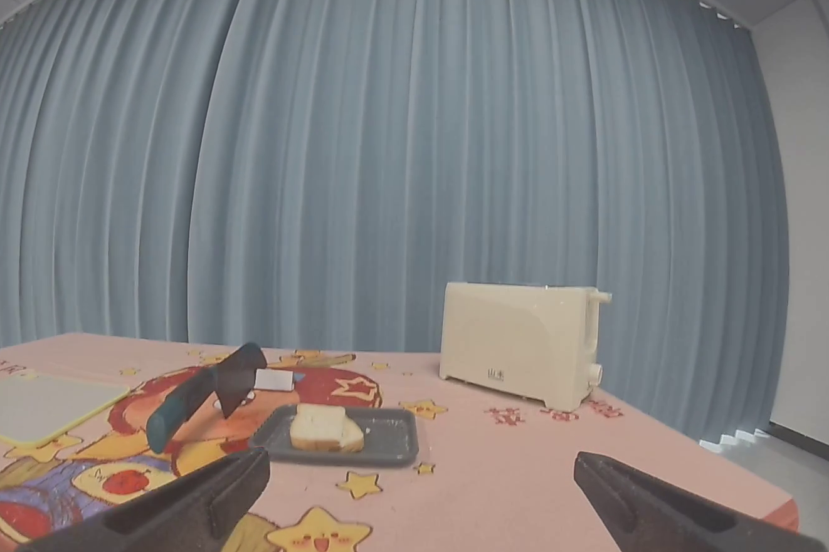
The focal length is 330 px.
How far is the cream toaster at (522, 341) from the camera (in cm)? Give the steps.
Physical size ≈ 14.9 cm
Edges: (516, 394), (529, 285)
Apparent size = √((529 − 516)² + (394 − 285)²) = 110 px
Depth = focal length × physical size / apparent size = 330 × 14.9 / 110 = 44.7 cm
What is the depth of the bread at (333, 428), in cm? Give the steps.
Physical size ≈ 6.6 cm
Edges: (290, 425), (362, 431)
Apparent size = √((362 − 290)² + (431 − 425)²) = 72 px
Depth = focal length × physical size / apparent size = 330 × 6.6 / 72 = 30.2 cm
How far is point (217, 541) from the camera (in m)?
0.061
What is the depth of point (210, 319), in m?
1.088
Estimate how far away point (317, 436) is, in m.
0.262
